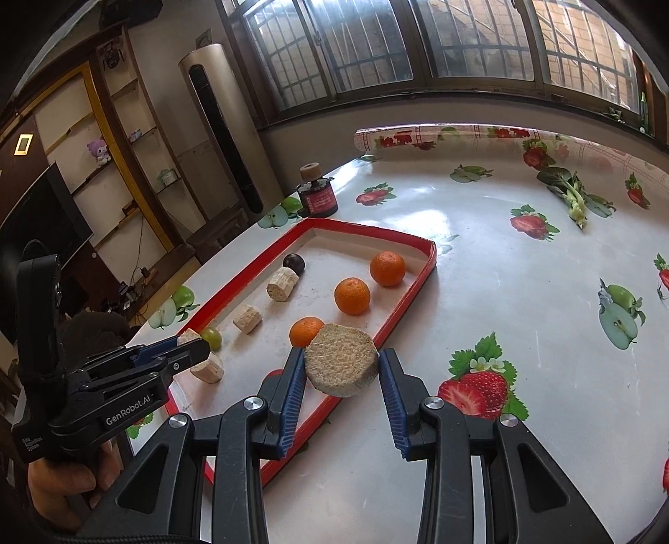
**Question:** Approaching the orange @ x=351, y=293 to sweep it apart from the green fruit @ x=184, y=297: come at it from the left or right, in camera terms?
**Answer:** left

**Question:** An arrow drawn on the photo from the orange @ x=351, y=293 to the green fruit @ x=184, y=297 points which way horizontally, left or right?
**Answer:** left

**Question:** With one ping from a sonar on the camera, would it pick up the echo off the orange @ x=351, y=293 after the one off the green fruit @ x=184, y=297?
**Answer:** no

